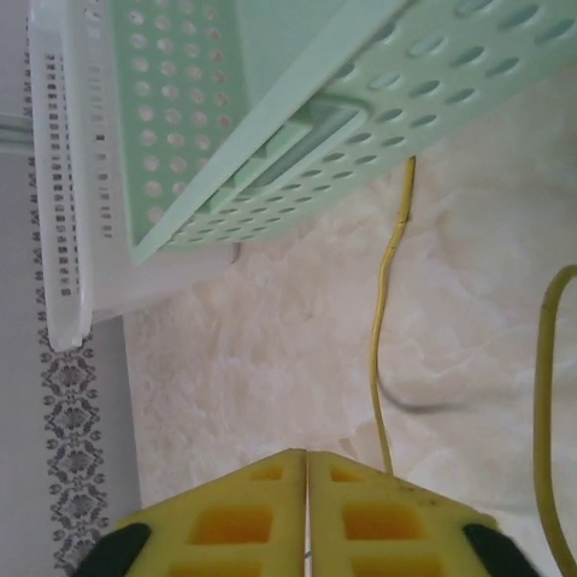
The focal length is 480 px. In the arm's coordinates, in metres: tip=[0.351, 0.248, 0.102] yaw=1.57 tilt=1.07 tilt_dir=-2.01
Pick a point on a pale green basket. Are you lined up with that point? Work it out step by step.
Pale green basket: pixel (283, 121)
Where the gripper would land if it went straight down: (568, 402)
Gap right in the image ≈ -0.023 m
Gap up in the image ≈ 0.075 m
Image right, in the arm's axes = (cos(yaw), sin(yaw)) = (cos(1.57), sin(1.57)) = (0.001, 1.000)
Image up, in the arm's axes = (-sin(yaw), cos(yaw)) = (-1.000, 0.001)
Move = gap right · image right + gap up · image up = -0.023 · (0.001, 1.000) + 0.075 · (-1.000, 0.001) = (-0.075, -0.023) m
New position = tip + move = (0.351, 0.248) + (-0.075, -0.023) = (0.276, 0.225) m
Length of the move = √((-0.075)² + (-0.023)²) = 0.078 m
Lined up (within 0.02 m)? 0.078 ≥ 0.02, so no
